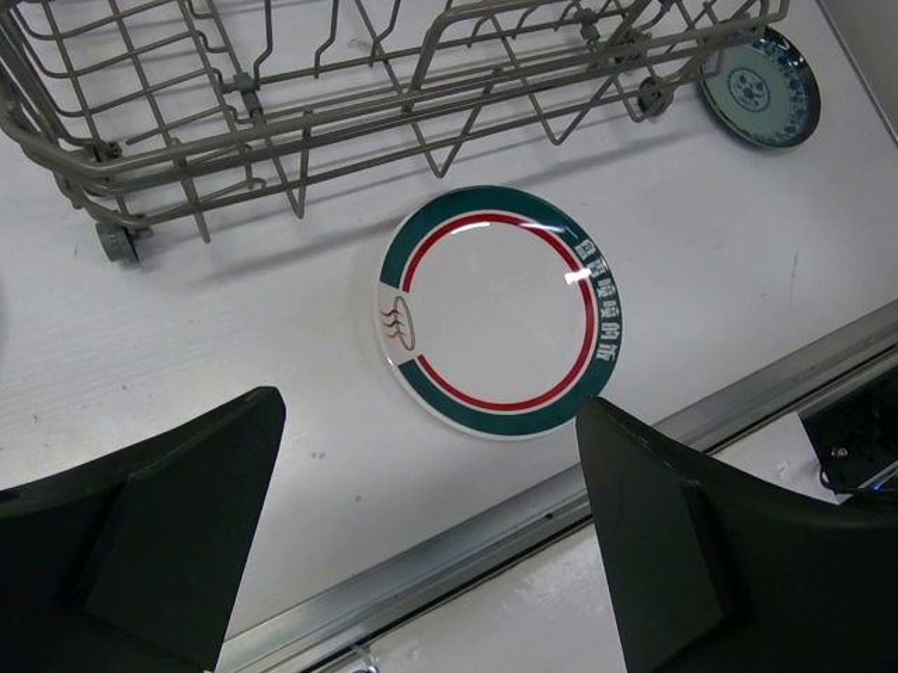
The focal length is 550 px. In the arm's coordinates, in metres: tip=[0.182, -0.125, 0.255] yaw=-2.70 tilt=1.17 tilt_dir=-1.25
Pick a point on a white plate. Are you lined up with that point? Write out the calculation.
White plate: at (500, 321)
Spot straight below the gripper: (342, 455)
Offset right in the image ~ 0.114 m
Offset up in the image ~ 0.105 m
Image right, in the arm's axes = (cos(yaw), sin(yaw)) = (cos(-2.70), sin(-2.70)) = (-0.904, -0.427)
Image up, in the arm's axes = (-sin(yaw), cos(yaw)) = (0.427, -0.904)
Move = offset right * image right + offset up * image up = 0.114 * (-0.904, -0.427) + 0.105 * (0.427, -0.904) = (-0.058, -0.144) m
New position = tip + move = (0.182, -0.125) + (-0.058, -0.144) = (0.124, -0.269) m
Length of the move = sqrt((-0.058)**2 + (-0.144)**2) = 0.155 m
Lined up (within 0.02 m)? 0.155 >= 0.02, so no
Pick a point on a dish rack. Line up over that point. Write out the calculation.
Dish rack: at (166, 111)
Spot straight below the gripper: (342, 455)
Offset right in the image ~ -0.141 m
Offset up in the image ~ 0.234 m
Image right, in the arm's axes = (cos(yaw), sin(yaw)) = (cos(-2.70), sin(-2.70)) = (-0.904, -0.427)
Image up, in the arm's axes = (-sin(yaw), cos(yaw)) = (0.427, -0.904)
Move = offset right * image right + offset up * image up = -0.141 * (-0.904, -0.427) + 0.234 * (0.427, -0.904) = (0.227, -0.151) m
New position = tip + move = (0.182, -0.125) + (0.227, -0.151) = (0.409, -0.276) m
Length of the move = sqrt(0.227**2 + (-0.151)**2) = 0.273 m
Lined up before moving (within 0.02 m)? 0.273 >= 0.02, so no
